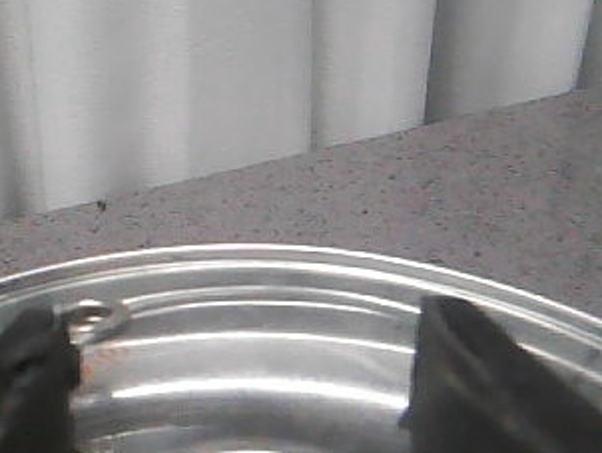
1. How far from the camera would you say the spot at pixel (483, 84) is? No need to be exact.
0.62 m
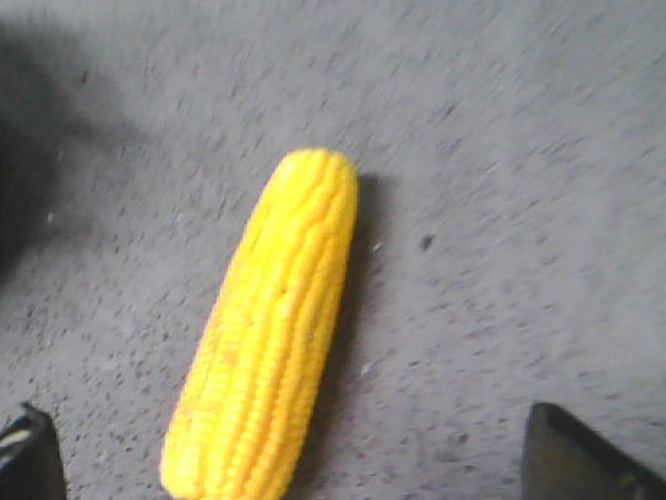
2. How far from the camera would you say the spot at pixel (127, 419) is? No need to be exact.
0.31 m
